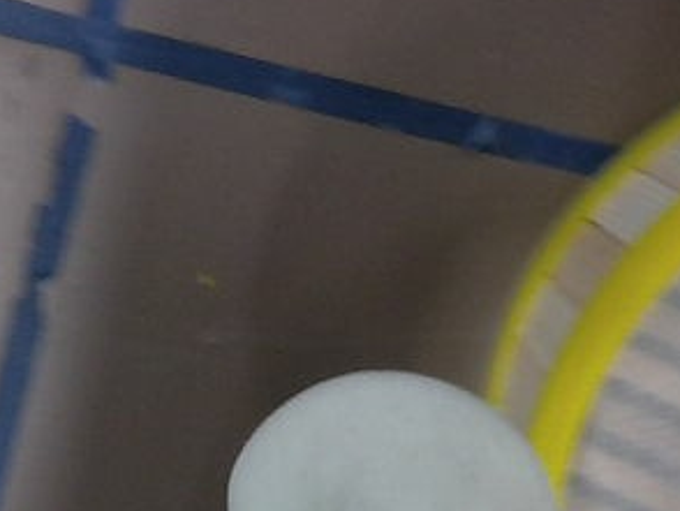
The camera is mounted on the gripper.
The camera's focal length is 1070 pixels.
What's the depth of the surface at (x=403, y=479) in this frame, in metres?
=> 0.167 metres.
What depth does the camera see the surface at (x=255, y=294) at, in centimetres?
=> 29.7 centimetres.
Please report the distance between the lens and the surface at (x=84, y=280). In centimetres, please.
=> 29.3 centimetres.
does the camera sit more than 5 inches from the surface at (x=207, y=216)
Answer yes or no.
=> Yes.
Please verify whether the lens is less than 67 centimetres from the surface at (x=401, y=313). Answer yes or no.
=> Yes.
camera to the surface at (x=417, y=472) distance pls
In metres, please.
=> 0.168 metres.
